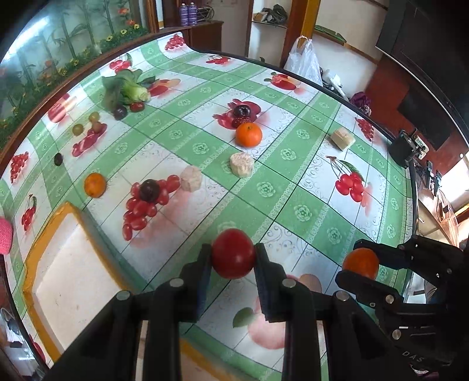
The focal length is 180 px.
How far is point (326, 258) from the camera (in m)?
0.17
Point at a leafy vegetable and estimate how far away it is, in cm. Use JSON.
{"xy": [122, 88], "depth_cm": 24.6}
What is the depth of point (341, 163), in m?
0.23
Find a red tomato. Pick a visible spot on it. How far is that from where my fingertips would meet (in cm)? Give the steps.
Where the fingertips would meet: at (231, 248), depth ≈ 13.1 cm
Red tomato: at (233, 253), depth ≈ 10.1 cm
Ahead = object depth − fingertip depth = 10.1 − 13.1 = -3.0 cm
Right of the fingertips ≈ 0.1 cm
Down from the fingertips ≈ -0.5 cm
Distance = √(ahead² + right² + down²) = √((-3.0)² + 0.1² + (-0.5)²) = 3.0 cm
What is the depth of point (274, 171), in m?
0.22
